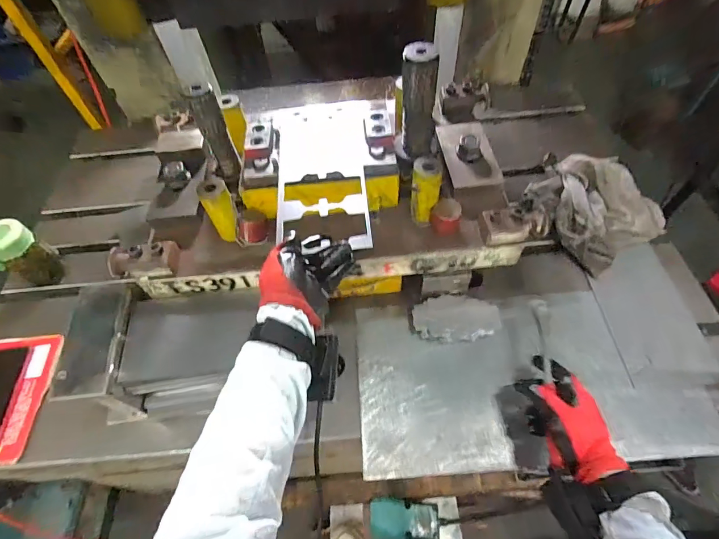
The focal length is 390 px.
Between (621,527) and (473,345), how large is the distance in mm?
287

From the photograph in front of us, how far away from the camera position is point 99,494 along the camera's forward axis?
130.9 centimetres

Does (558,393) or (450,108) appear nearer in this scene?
(558,393)

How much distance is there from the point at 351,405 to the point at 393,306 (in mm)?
181

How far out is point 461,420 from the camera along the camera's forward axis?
0.57 metres

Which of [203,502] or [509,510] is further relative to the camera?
[509,510]

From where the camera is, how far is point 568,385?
1.605 ft

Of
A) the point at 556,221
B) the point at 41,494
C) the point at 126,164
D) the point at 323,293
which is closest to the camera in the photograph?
the point at 323,293

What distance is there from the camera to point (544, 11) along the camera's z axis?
184.2 centimetres

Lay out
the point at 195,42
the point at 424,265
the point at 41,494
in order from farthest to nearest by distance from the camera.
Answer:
the point at 41,494
the point at 195,42
the point at 424,265

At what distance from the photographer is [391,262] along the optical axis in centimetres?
58.6

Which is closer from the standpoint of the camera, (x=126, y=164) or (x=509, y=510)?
(x=126, y=164)

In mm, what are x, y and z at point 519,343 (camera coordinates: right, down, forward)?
(258, 119, 629)

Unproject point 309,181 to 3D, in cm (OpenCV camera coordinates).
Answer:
(-7.2, -12.6, 55.8)

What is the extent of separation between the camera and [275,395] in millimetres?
338

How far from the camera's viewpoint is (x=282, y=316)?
0.38 meters

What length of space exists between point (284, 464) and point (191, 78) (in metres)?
1.01

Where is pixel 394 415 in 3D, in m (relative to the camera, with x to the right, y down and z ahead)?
(0.051, 0.213, 0.570)

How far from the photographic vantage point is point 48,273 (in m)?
0.75

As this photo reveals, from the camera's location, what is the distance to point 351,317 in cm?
66.1

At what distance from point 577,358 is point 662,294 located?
202mm

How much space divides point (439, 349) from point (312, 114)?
0.43 metres

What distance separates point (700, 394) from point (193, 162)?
876mm
